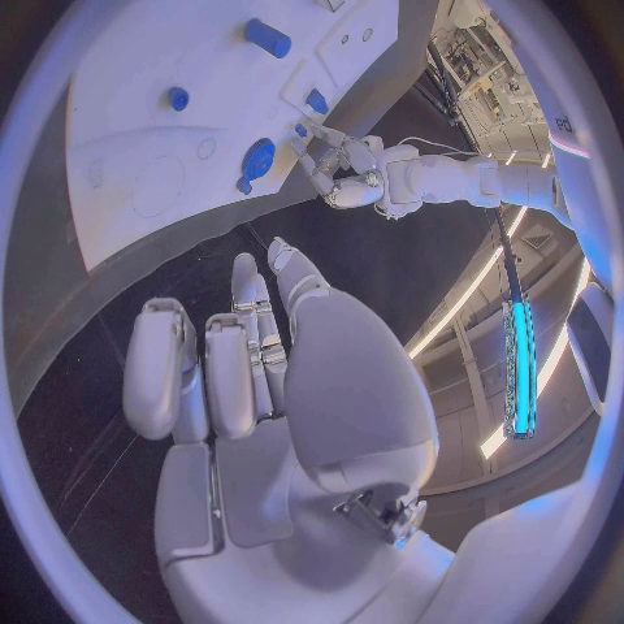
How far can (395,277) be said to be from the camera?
3.086ft

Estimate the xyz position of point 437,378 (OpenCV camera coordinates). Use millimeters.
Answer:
(2011, 836, 2161)

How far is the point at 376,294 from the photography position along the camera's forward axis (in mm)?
1009

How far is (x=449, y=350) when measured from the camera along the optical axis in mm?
2009

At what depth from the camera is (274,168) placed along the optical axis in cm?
30.5

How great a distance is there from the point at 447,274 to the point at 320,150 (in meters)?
0.949

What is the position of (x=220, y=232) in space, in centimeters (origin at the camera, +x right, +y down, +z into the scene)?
(-17.6, -13.0, 32.3)

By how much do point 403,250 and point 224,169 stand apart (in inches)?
37.03

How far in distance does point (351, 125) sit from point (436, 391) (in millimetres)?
2749

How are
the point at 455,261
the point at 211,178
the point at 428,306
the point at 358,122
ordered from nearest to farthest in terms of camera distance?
the point at 211,178 → the point at 358,122 → the point at 455,261 → the point at 428,306

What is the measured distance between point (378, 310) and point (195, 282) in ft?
3.345

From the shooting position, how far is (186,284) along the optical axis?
658 millimetres

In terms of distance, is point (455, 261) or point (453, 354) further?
point (453, 354)

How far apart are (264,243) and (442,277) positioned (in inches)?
43.23

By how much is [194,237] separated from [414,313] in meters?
1.172

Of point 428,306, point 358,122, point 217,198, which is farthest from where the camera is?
point 428,306

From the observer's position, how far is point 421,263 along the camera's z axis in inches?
34.07

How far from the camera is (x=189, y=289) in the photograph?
66.2 cm

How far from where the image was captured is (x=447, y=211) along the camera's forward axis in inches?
27.64

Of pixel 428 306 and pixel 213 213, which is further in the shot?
pixel 428 306

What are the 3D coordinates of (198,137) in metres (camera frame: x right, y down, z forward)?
(-0.110, -0.142, 0.125)

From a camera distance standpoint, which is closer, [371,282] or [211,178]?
[211,178]

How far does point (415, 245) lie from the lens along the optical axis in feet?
2.739
